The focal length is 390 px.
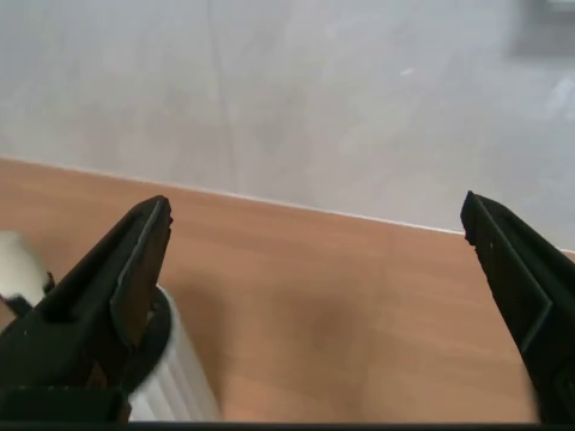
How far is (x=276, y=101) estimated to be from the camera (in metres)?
0.61

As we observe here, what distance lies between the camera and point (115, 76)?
68.5 cm

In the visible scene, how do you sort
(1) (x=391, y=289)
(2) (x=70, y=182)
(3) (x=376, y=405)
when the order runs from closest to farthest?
1. (3) (x=376, y=405)
2. (1) (x=391, y=289)
3. (2) (x=70, y=182)

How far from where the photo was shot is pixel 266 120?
2.086 feet

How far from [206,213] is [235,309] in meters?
0.26

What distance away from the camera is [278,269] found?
25.17 inches

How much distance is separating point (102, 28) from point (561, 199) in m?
0.75

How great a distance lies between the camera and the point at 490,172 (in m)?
0.56

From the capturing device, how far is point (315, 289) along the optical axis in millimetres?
604

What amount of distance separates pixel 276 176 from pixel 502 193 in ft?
1.18

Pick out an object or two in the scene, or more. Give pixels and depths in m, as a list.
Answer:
- holder (177, 371): 0.327 m

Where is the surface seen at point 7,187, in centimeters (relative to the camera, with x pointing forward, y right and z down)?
(91.0, -65.2, -6.6)

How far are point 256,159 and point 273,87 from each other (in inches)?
5.43

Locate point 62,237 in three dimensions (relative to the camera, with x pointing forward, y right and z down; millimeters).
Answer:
(745, -427, 42)

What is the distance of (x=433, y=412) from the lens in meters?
0.44

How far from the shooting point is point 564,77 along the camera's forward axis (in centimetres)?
46.1

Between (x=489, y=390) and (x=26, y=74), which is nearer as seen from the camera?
(x=489, y=390)
